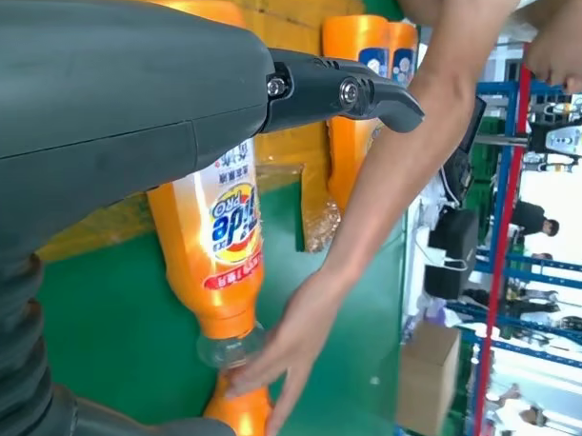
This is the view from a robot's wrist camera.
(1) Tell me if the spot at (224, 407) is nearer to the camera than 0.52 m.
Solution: Yes
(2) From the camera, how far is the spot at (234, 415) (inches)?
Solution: 15.7 in
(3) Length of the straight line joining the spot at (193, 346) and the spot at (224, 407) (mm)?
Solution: 69 mm
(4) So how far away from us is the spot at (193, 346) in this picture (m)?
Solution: 0.388 m
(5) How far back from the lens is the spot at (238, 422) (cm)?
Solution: 40.1 cm
